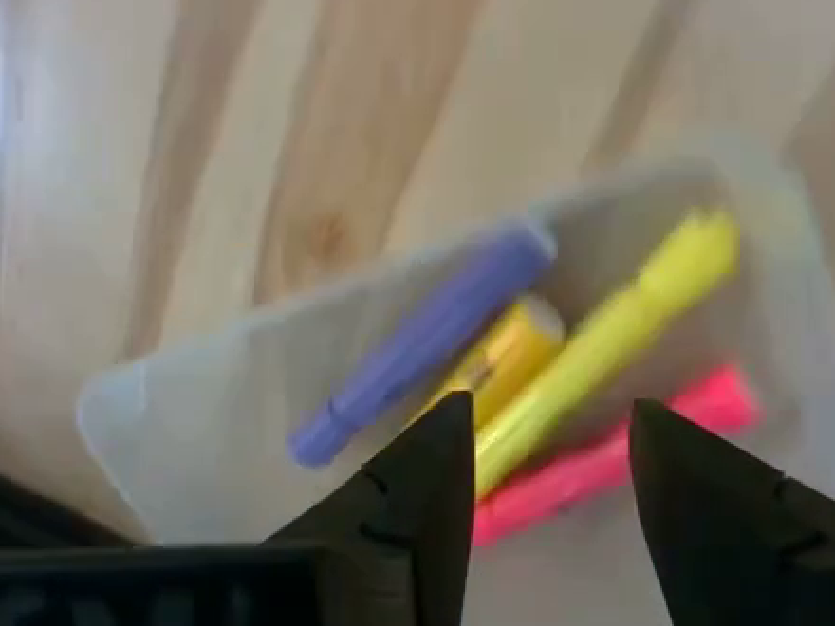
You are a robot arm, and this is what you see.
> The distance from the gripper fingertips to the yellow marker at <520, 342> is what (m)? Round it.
0.08
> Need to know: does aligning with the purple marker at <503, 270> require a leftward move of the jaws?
Yes
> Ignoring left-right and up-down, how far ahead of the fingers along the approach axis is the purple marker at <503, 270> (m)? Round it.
0.09
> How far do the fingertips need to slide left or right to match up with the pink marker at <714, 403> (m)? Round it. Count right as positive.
+0.05
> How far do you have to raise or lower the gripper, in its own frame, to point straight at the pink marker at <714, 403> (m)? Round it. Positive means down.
+0.03
